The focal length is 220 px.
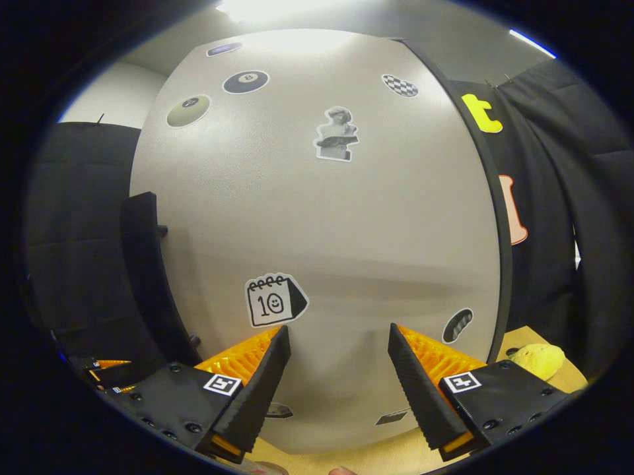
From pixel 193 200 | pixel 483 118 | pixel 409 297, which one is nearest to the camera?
pixel 193 200

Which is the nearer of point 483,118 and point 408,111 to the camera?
point 408,111

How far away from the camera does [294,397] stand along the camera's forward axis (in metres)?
0.137

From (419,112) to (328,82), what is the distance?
0.318ft

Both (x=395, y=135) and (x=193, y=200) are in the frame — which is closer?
(x=193, y=200)

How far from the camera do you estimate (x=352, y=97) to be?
152mm

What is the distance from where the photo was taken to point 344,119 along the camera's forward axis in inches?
5.92

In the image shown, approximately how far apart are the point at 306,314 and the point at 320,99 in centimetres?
19.7

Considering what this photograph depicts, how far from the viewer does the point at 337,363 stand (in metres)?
0.146

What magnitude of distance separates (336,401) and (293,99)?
313 millimetres

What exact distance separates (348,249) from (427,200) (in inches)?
3.45

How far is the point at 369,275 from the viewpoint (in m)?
0.152

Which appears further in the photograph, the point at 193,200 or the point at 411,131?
the point at 411,131

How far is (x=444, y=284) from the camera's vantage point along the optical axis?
166 mm

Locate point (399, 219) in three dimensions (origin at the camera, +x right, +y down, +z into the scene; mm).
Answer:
(66, -17, 158)

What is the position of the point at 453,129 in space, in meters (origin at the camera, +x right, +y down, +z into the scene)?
(0.145, -0.137, 0.166)

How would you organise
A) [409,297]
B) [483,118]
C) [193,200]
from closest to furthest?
[193,200] → [409,297] → [483,118]

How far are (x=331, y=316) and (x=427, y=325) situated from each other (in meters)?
0.100

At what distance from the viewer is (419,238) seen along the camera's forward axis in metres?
0.161

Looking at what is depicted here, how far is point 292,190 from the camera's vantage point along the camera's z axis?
0.469 feet

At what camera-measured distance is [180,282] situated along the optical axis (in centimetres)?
12.3

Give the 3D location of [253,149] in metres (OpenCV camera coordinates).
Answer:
(-0.047, -0.072, 0.136)

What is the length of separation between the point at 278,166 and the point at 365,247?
92 millimetres
